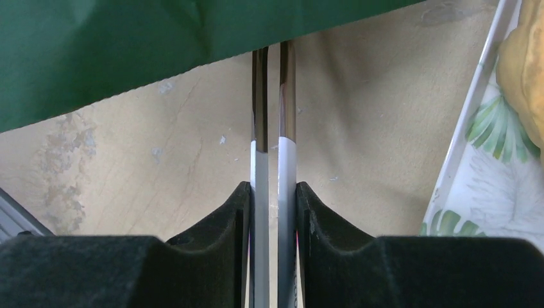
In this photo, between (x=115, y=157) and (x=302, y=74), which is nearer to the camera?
(x=302, y=74)

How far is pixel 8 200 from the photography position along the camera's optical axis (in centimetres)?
41.2

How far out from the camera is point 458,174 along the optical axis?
18.0cm

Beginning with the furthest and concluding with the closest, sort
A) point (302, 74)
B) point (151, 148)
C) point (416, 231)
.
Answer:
point (151, 148), point (302, 74), point (416, 231)

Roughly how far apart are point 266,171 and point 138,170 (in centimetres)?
22.0

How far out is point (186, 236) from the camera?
0.255 feet

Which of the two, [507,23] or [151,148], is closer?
[507,23]

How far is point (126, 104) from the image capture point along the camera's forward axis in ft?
0.998

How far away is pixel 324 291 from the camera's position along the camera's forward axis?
0.060 metres

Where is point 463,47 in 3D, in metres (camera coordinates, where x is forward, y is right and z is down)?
(0.179, 0.122, -0.072)

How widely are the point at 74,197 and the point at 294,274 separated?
35.2 cm

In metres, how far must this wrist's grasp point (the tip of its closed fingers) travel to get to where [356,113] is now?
0.099

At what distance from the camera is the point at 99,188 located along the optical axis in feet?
1.081

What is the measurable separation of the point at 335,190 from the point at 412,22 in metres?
0.132

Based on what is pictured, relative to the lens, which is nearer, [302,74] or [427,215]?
[427,215]

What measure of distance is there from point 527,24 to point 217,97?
21.7 cm

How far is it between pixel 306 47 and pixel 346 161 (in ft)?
0.315

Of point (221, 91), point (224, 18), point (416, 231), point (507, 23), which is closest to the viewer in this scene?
point (224, 18)

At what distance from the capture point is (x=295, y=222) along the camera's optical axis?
12.5 centimetres

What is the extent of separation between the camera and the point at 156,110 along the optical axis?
287mm

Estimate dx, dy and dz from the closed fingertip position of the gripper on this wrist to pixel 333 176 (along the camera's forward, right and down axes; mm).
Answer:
(69, 46, -1)

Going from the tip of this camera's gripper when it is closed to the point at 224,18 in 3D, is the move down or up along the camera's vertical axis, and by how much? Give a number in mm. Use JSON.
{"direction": "up", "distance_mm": 70}

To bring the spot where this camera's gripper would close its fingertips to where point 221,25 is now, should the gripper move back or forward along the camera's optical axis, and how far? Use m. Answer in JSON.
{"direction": "back", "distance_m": 0.042}

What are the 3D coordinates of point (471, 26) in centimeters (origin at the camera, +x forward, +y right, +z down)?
(17.7, 12.6, -8.5)

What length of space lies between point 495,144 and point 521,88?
0.045 metres

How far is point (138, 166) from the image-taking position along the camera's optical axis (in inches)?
11.90

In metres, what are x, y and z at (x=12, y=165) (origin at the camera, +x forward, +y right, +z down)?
(0.403, -0.390, 0.012)
